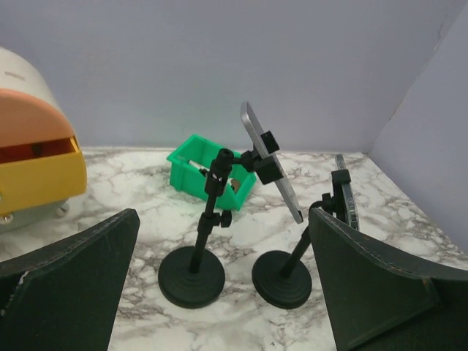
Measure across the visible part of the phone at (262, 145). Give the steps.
Actual span ≈ 14.6 cm
Edge pixels: (242, 105), (301, 222)
Span in pixels = √((301 − 242)² + (222 − 105)²) = 131 px
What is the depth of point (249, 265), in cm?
53.6
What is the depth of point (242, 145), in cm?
83.0
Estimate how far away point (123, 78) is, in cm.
60.5
